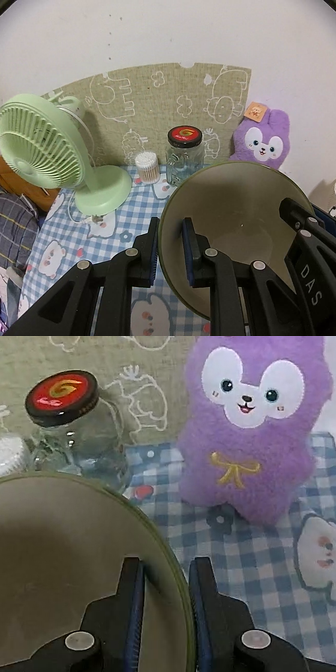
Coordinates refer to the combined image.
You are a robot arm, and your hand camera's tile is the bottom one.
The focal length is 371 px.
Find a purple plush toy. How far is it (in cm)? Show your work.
Location: (252, 430)
Endpoints: (188, 397), (321, 413)
Apparent span = √((321 - 188)² + (413 - 397)²) = 134 px
Actual span ≈ 12.2 cm
Depth = focal length × actual span / apparent span = 371 × 12.2 / 134 = 33.8 cm
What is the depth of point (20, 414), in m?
0.421
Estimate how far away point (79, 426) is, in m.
0.325
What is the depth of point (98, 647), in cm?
7.5
